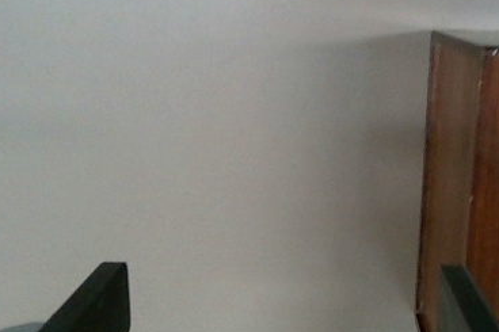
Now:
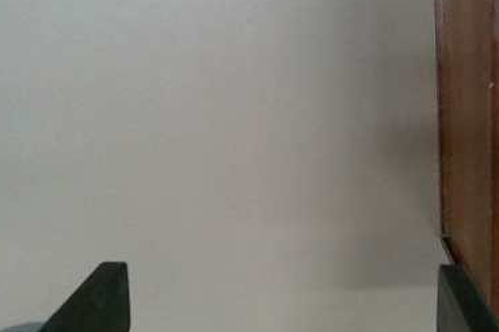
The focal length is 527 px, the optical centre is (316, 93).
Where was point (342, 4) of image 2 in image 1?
[333, 69]
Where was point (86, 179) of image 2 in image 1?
[58, 220]
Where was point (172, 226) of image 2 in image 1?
[143, 275]
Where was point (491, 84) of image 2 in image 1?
[471, 198]
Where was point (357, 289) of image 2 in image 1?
out of view
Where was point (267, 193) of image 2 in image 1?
[242, 250]
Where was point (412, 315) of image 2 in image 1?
out of view
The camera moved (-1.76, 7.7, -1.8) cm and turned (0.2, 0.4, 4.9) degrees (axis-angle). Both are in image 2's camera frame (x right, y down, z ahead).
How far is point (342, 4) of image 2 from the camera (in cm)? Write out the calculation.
Same point in image 1: (333, 69)
Lens distortion: small
With the camera's turn undone = (333, 69) rotated by (-0.2, -0.4, -4.9) degrees = (327, 70)
Disparity in y = 70 − 4 = 66 px
Pixels from centre = 70 − 93 = -23 px
Depth = (focal length × move down − pixels from centre × move ahead) ÷ disparity = (527 × 7.7 − (-23) × (-1.8)) ÷ 66 = (4057.9 − 41.4) ÷ 66 = 4016.5 ÷ 66 = 60.9 cm
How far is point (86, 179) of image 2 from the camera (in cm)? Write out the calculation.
Same point in image 1: (58, 220)
Lens distortion: small
With the camera's turn undone = (58, 220) rotated by (-0.2, -0.4, -4.9) degrees = (65, 244)
Disparity in y = 244 − 179 = 65 px
Pixels from centre = 244 − 93 = 151 px
Depth = (focal length × move down − pixels from centre × move ahead) ÷ disparity = (527 × 7.7 − 151 × (-1.8)) ÷ 65 = (4057.9 − (-271.8)) ÷ 65 = 4329.7 ÷ 65 = 66.6 cm
